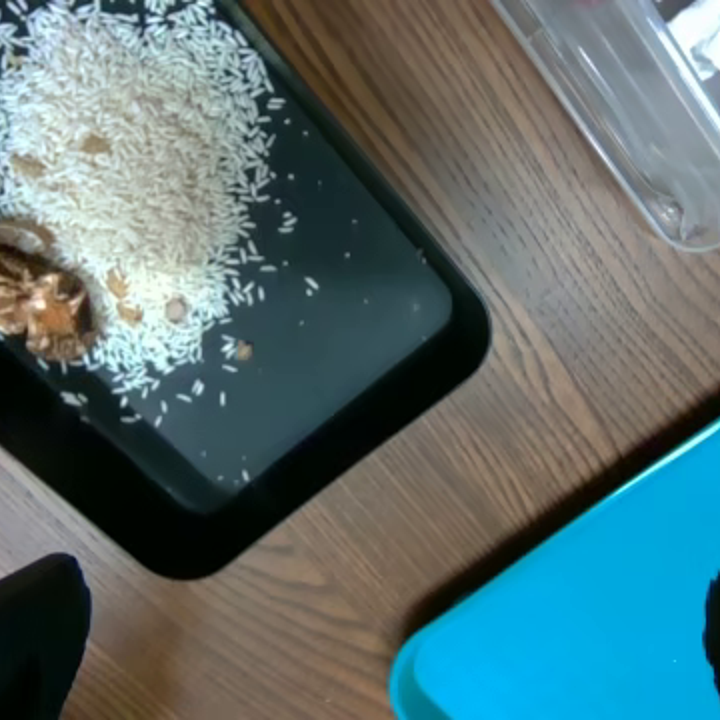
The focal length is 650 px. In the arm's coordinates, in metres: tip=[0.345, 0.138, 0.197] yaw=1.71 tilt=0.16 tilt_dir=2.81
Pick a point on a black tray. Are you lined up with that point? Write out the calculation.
Black tray: at (369, 349)
Spot straight below the gripper: (367, 297)
Error right in the picture ≈ 0.001 m
Error up in the picture ≈ -0.024 m
Picture right, in the arm's axes = (cos(yaw), sin(yaw)) = (cos(1.71), sin(1.71)) = (-0.139, 0.990)
Picture up, in the arm's axes = (-sin(yaw), cos(yaw)) = (-0.990, -0.139)
Move = error right × picture right + error up × picture up = 0.001 × (-0.139, 0.990) + (-0.024) × (-0.990, -0.139) = (0.024, 0.004) m
Target = tip + move = (0.345, 0.138) + (0.024, 0.004) = (0.369, 0.142) m
Distance to move = √(0.024² + 0.004²) = 0.024 m
Lined up (within 0.02 m)? 0.024 ≥ 0.02, so no
